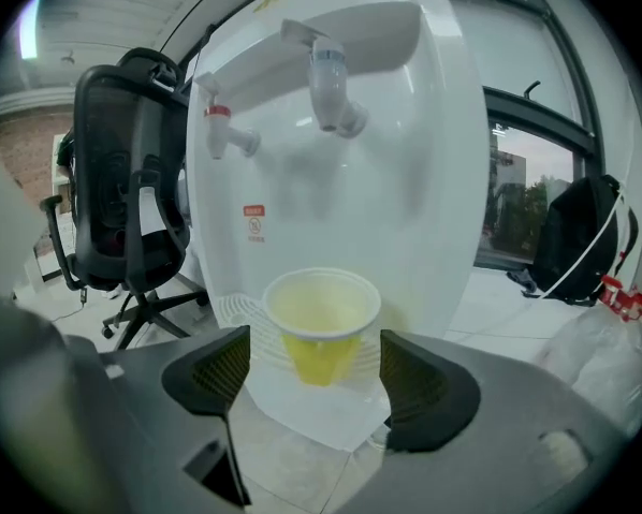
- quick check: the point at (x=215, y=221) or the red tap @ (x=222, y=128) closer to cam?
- the red tap @ (x=222, y=128)
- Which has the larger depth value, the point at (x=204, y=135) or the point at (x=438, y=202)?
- the point at (x=204, y=135)
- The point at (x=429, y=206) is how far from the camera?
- 108 millimeters
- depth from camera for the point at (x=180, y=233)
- 558 millimeters
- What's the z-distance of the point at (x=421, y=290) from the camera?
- 128 millimeters
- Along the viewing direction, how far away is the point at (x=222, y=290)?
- 212 millimeters
